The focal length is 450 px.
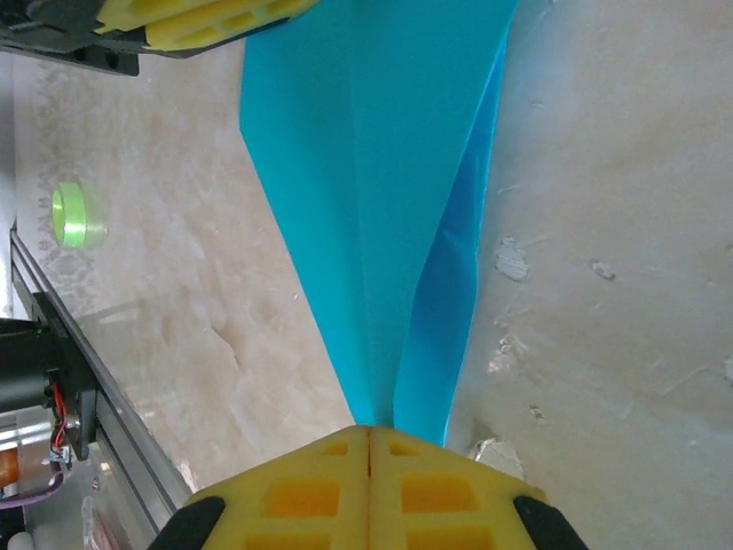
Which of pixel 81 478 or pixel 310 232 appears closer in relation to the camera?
pixel 310 232

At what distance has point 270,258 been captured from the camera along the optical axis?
144 mm

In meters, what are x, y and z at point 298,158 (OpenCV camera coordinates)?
(-0.020, -0.035, 0.131)

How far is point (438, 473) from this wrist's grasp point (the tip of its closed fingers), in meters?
0.025

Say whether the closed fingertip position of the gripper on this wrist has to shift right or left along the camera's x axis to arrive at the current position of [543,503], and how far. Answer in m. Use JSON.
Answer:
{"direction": "right", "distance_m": 0.024}

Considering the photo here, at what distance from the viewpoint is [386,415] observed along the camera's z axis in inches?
4.01

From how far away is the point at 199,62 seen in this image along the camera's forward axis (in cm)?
17.2

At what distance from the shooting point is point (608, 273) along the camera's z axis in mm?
73

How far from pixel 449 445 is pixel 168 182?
0.168 meters

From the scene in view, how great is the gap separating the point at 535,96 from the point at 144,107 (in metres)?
0.201

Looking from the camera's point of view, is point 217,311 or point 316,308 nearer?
point 316,308

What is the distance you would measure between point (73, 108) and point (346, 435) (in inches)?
13.49

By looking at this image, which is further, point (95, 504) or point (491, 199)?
point (95, 504)

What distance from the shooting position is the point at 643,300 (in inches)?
2.74

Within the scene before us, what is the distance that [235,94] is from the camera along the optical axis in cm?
15.3

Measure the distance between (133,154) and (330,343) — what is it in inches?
6.87

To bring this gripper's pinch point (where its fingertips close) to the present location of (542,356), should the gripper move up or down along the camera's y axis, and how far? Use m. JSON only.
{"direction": "up", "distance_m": 0.021}

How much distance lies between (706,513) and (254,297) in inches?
5.01

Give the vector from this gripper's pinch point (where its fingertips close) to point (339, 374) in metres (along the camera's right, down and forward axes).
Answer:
(-0.008, -0.010, 0.029)

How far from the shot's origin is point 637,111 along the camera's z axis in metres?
0.068

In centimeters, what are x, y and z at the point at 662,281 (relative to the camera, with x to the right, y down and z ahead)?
(4.5, 0.0, 6.8)

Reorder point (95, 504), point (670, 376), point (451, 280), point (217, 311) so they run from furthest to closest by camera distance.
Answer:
point (95, 504) > point (217, 311) > point (451, 280) > point (670, 376)

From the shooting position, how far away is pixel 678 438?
0.067m

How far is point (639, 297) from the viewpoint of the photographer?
0.070 meters

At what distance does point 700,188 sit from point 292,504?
0.077 m

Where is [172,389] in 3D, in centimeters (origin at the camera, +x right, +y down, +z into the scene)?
(-9.2, 5.2, 21.2)

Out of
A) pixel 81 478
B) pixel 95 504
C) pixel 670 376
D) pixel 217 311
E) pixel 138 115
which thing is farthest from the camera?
pixel 81 478
